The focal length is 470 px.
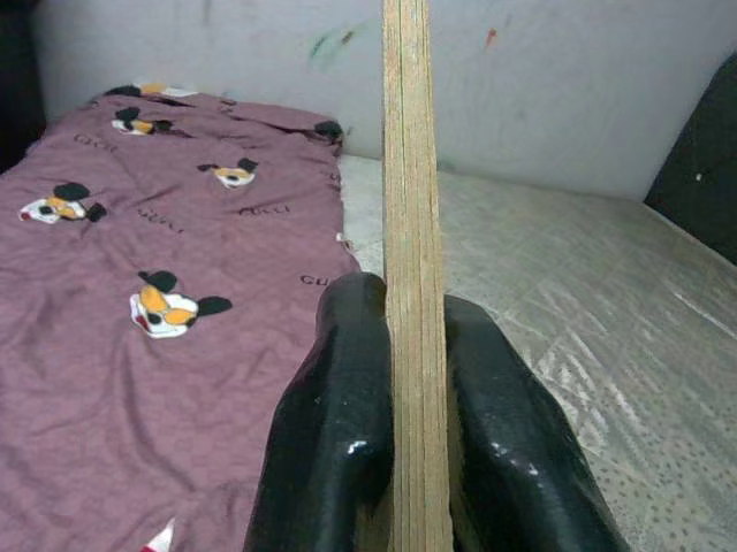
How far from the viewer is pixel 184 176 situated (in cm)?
94.2

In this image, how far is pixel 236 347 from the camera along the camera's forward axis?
0.59 metres

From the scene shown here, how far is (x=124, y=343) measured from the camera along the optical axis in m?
0.56

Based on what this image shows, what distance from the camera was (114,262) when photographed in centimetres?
67.9

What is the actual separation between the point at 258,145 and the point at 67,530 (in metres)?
0.92

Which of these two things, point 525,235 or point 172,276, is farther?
point 525,235

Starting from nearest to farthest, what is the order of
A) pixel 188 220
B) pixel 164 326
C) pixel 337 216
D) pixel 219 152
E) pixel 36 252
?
pixel 164 326, pixel 36 252, pixel 188 220, pixel 337 216, pixel 219 152

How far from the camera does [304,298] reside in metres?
0.69

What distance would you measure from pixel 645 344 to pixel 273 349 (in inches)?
26.06

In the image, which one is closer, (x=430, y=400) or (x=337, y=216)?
(x=430, y=400)

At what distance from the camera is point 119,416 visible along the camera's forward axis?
470mm

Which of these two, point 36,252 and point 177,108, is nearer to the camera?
point 36,252

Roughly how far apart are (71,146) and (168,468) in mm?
781

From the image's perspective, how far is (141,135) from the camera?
105.1cm

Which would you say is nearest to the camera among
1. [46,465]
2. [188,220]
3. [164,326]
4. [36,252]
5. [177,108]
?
[46,465]

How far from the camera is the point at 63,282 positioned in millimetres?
622

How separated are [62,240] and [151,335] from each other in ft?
0.85

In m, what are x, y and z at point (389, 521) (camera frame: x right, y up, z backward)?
(0.003, -0.033, -0.063)

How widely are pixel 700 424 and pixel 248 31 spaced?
1.26 metres

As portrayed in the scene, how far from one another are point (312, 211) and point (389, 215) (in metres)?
0.86

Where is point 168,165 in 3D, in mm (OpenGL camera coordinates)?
(-412, 224, -964)

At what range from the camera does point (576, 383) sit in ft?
2.30

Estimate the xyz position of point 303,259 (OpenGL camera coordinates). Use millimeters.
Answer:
(-110, 25, -783)
